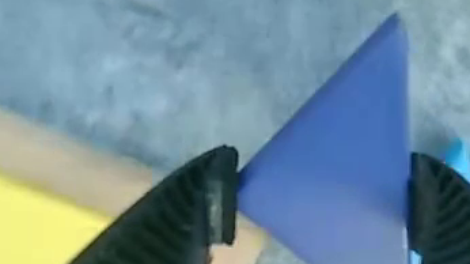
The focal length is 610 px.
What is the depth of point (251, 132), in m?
0.148
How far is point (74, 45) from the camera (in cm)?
14.2
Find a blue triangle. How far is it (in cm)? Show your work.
Position in the image: (325, 188)
Endpoints: (240, 176), (407, 175)
Size in the image = sqrt((407 - 240)^2 + (176 - 175)^2) = 167 px
Real size ≈ 3.1 cm
Distance = focal length * real size / size in the image = 610 * 3.1 / 167 = 11.3 cm
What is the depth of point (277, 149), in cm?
11.3
